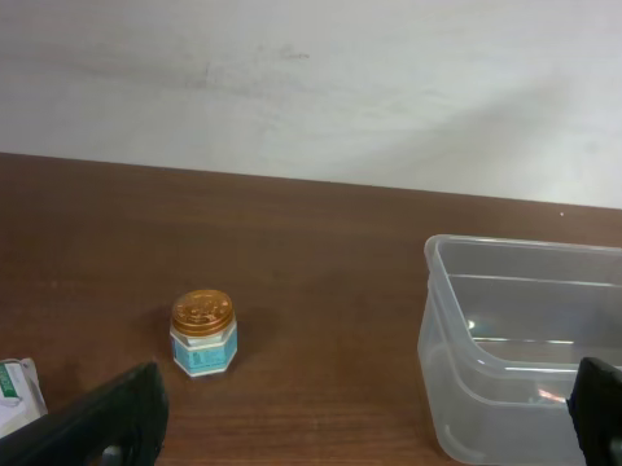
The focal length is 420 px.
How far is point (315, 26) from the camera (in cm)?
52.7
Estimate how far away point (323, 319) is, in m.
0.367
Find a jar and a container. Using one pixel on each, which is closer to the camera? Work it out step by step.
Jar: at (204, 322), depth ≈ 27.6 cm
Container: at (537, 304), depth ≈ 35.0 cm
Comparison: 27.6 < 35.0
Closer: jar
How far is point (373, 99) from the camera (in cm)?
57.8
